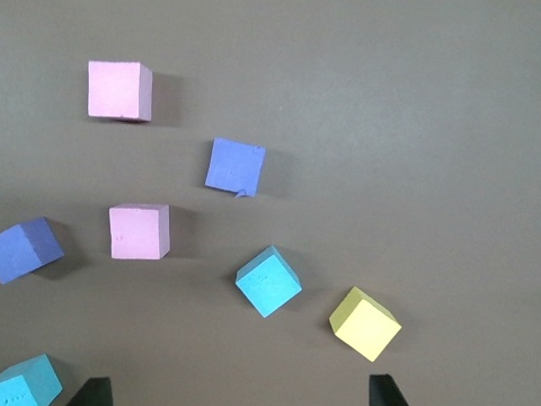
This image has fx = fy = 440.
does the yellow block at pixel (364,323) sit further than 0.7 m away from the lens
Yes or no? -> No
